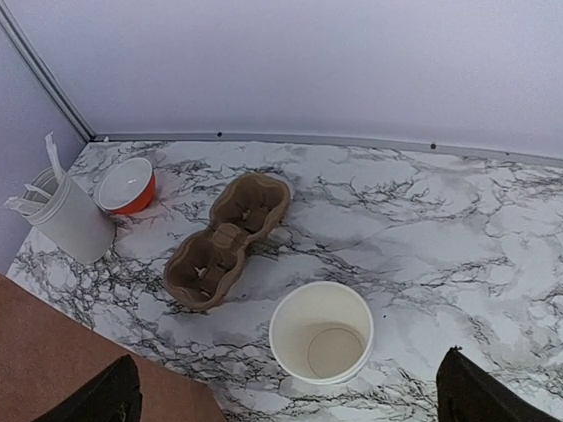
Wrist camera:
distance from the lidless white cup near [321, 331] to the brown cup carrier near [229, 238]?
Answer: 17.1 cm
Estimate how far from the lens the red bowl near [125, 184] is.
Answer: Roughly 60.0 cm from the viewpoint.
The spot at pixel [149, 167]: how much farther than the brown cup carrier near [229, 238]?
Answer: The gap is 12.8 cm.
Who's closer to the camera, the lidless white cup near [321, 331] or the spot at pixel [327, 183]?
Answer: It looks like the lidless white cup near [321, 331] is nearer.
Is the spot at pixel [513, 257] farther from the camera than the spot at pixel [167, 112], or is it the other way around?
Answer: I'd go with the spot at pixel [167, 112].
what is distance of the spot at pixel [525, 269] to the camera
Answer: About 36.3 cm from the camera.
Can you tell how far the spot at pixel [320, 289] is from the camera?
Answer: Maybe 30.3 cm.
